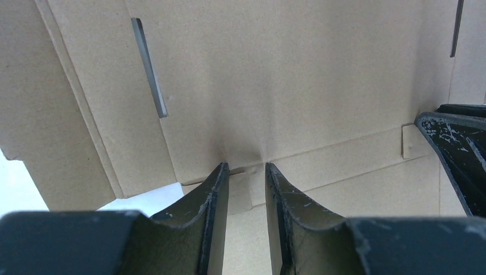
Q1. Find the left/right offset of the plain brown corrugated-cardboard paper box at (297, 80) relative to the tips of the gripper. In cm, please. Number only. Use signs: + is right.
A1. 3.0

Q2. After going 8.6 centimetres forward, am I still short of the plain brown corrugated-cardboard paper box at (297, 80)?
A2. Nope.

